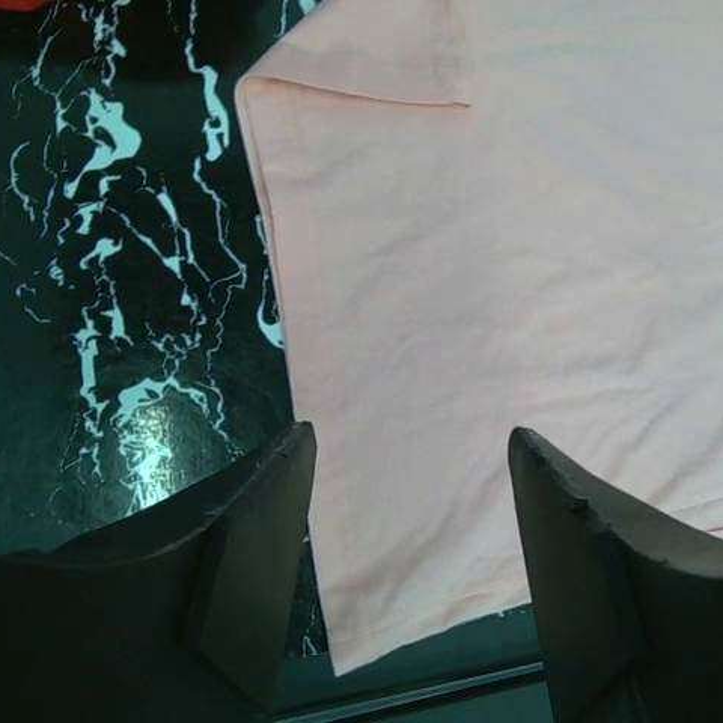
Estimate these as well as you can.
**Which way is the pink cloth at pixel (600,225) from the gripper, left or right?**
right

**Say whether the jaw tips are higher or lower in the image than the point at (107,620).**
higher

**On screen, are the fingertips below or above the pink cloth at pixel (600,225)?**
below

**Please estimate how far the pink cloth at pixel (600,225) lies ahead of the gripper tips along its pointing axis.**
9.0 in

